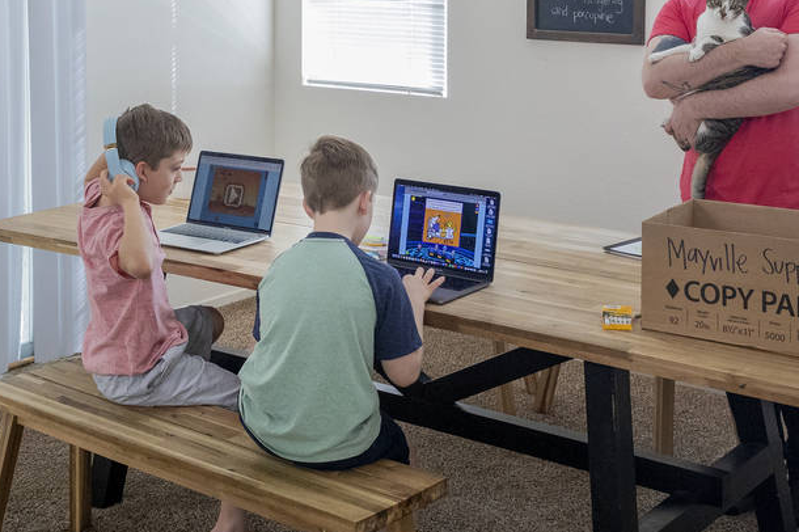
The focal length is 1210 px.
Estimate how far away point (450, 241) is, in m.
2.904
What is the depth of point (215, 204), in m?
3.365
